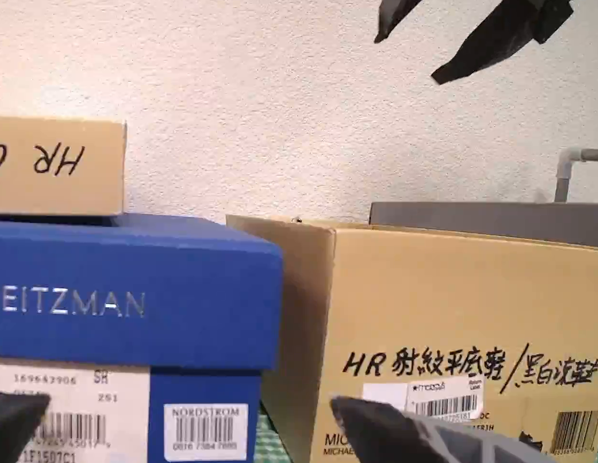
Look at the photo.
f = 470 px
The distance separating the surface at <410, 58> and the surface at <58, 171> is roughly 17.2 inches.
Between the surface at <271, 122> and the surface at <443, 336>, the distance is 13.2 inches.
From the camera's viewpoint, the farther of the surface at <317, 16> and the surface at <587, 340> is the surface at <317, 16>.
